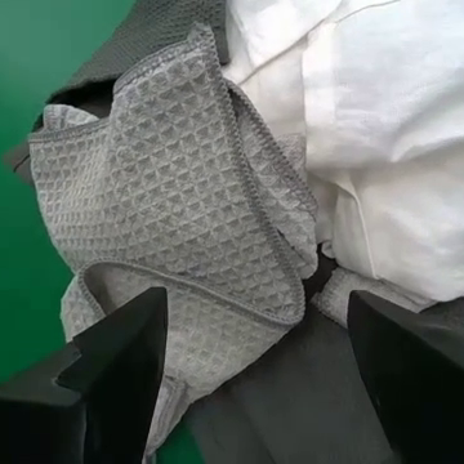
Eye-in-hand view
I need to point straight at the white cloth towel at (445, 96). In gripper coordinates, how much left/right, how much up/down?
right 0.073 meters, up 0.051 meters

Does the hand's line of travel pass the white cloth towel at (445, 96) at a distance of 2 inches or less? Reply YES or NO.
NO

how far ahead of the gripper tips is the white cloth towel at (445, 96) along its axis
0.068 meters

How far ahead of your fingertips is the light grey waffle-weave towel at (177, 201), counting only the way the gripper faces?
0.079 meters

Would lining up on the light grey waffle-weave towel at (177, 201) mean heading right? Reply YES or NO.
NO

